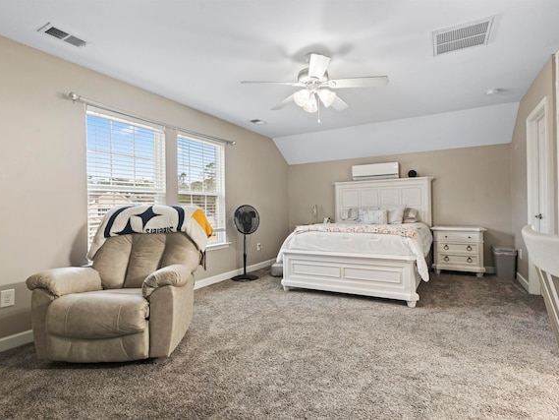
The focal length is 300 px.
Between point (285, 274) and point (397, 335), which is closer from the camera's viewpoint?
point (397, 335)

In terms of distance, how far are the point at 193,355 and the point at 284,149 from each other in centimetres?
450

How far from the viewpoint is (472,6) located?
6.62 feet

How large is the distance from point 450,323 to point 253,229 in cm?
287

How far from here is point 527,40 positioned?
7.98ft

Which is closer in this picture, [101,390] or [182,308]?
[101,390]

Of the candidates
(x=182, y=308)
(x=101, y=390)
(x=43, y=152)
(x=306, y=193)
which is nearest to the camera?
(x=101, y=390)

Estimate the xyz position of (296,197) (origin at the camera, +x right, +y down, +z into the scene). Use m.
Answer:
(0.36, -0.27, 6.35)

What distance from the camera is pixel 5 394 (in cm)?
182

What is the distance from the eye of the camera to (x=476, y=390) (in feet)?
5.50

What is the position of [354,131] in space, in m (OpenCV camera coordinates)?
(1.31, -1.38, 5.20)

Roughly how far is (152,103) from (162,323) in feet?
8.77

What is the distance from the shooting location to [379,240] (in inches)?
133

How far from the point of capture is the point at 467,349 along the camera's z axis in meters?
2.16

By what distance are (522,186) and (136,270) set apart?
4.72m

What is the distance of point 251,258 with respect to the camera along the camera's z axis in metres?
5.17

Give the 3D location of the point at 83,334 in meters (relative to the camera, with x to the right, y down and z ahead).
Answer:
(-1.27, 0.81, 2.01)

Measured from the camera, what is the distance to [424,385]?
5.74 ft

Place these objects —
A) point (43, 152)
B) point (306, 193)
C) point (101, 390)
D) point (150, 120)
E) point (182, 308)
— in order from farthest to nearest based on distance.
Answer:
point (306, 193) > point (150, 120) > point (43, 152) > point (182, 308) > point (101, 390)

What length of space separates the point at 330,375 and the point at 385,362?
1.39 feet

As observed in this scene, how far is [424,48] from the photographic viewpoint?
258 cm

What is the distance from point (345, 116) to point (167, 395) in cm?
413

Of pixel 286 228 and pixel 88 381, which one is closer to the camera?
pixel 88 381
